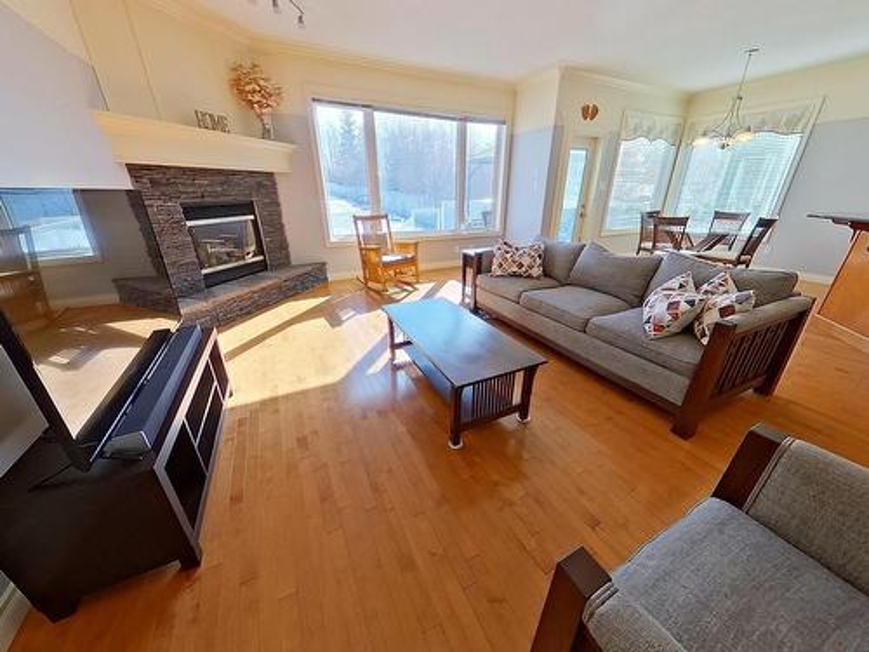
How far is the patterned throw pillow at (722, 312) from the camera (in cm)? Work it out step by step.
Edges: (695, 335), (753, 290)
Actual size ≈ 39.4 cm
Apparent size = sqrt((753 - 695)^2 + (335 - 290)^2) = 73 px
Focal length ≈ 340 px
Distance from the camera = focal length * actual size / apparent size = 340 * 39.4 / 73 = 183.5 cm
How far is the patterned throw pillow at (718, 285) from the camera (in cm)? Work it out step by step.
Edges: (699, 292), (733, 280)
Actual size ≈ 21.2 cm
Apparent size = sqrt((733 - 699)^2 + (292 - 280)^2) = 36 px
Distance from the camera = focal length * actual size / apparent size = 340 * 21.2 / 36 = 200.2 cm
